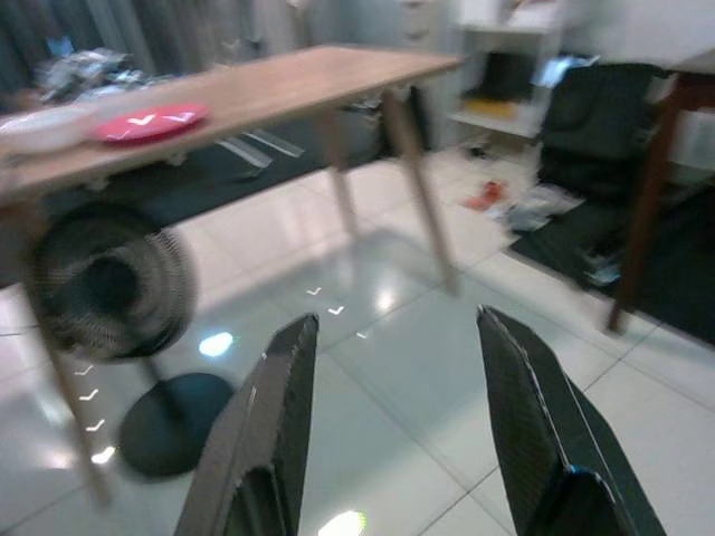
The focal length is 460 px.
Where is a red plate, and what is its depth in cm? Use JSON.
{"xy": [150, 121], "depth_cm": 80.9}
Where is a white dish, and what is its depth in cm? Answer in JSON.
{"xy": [45, 125], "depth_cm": 84.3}
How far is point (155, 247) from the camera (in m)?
0.874
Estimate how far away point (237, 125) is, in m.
0.782
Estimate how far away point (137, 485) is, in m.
0.971
